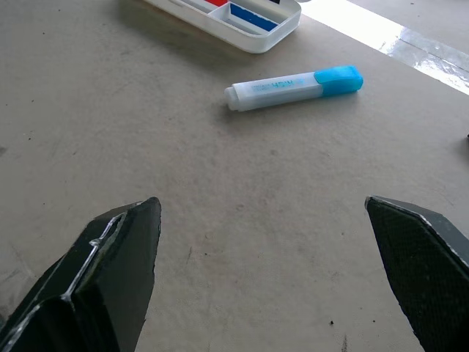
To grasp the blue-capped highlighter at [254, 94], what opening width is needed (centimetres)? 2.0
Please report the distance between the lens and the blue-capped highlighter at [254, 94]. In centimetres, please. 22.0
